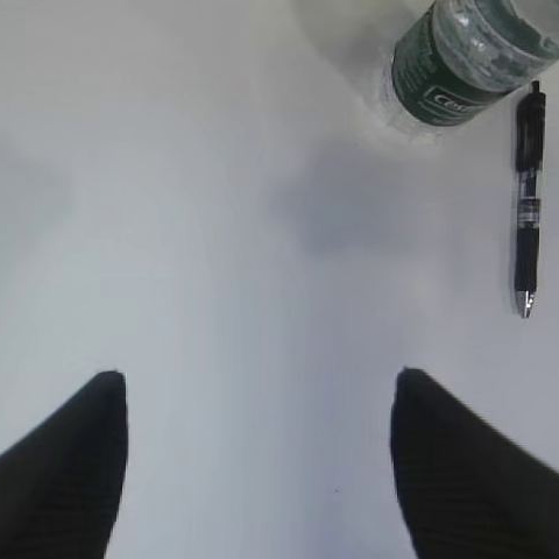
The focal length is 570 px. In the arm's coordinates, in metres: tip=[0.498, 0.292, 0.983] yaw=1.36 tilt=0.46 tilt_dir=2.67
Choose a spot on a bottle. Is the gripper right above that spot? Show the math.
Bottle: pixel (482, 59)
Where the gripper would land: (207, 345)
Offset right in the picture: about 0.115 m
Offset up in the picture: about 0.133 m
Picture right, in the arm's axes = (cos(yaw), sin(yaw)) = (cos(1.36), sin(1.36)) = (0.209, 0.978)
Picture up, in the arm's axes = (-sin(yaw), cos(yaw)) = (-0.978, 0.209)
Move = offset right * picture right + offset up * picture up = 0.115 * (0.209, 0.978) + 0.133 * (-0.978, 0.209) = (-0.106, 0.140) m
Goal = tip + move = (0.498, 0.292) + (-0.106, 0.140) = (0.392, 0.432) m
Length of the move = sqrt((-0.106)^2 + 0.140^2) = 0.176 m
Lined up (within 0.02 m)? 0.176 >= 0.02, so no
